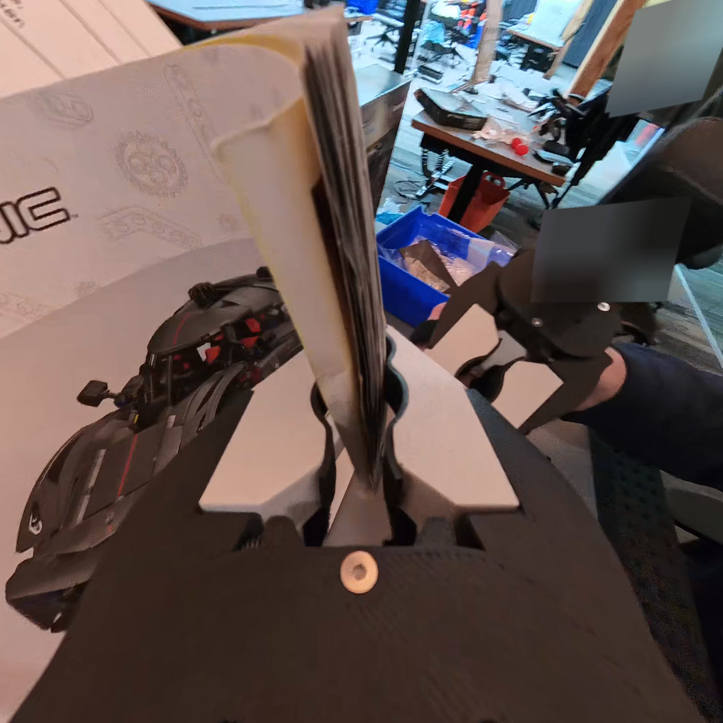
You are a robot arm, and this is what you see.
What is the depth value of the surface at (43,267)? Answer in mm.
Around 104 mm.

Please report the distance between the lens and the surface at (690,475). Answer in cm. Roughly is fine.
Close to 34 cm.

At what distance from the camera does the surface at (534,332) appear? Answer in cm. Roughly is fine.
Roughly 17 cm from the viewpoint.

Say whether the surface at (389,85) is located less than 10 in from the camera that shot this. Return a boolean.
False

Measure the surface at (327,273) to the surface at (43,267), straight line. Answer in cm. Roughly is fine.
Straight line: 11 cm.

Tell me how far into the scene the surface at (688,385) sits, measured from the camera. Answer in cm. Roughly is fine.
Maybe 30 cm.

